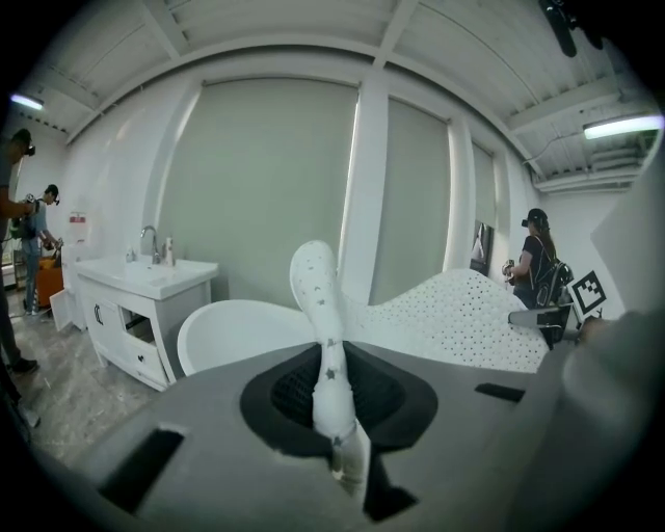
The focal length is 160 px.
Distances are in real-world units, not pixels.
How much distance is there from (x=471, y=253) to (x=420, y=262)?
1.591ft

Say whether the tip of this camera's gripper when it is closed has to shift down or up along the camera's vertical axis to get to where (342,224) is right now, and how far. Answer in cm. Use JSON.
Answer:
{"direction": "up", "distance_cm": 34.3}

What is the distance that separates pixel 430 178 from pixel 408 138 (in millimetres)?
416

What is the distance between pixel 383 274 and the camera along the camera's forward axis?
122.5cm

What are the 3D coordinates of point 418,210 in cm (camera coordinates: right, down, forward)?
(72.9, -47.0, 120.4)

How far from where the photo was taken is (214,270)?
84.6 cm

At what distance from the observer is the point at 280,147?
3.168 ft

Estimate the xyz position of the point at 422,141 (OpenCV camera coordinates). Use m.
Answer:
(0.844, -1.167, 1.130)

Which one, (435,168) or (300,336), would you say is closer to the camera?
(300,336)

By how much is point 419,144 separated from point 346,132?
0.706 m

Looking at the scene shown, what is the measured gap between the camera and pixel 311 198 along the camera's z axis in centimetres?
104.9

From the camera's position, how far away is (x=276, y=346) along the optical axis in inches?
32.31

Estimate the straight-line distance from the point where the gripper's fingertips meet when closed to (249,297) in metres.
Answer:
1.153

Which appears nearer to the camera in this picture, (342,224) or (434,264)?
(342,224)

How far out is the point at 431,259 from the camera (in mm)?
1280

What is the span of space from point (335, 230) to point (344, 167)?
480 millimetres

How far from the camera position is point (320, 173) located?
40.67 inches

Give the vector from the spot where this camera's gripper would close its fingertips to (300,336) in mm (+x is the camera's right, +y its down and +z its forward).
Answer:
(-203, 380, 788)

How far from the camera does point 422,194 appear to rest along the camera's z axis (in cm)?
119.3

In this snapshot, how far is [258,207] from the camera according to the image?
100.4cm

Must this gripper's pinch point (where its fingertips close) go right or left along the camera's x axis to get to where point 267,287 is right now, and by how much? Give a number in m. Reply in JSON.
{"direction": "left", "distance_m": 0.479}

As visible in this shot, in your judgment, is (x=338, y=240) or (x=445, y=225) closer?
(x=338, y=240)

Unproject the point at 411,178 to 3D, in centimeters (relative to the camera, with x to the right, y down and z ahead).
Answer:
(67.8, -74.9, 116.1)

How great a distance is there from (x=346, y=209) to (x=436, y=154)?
115.1 centimetres

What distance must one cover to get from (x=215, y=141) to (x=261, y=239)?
36.55 inches
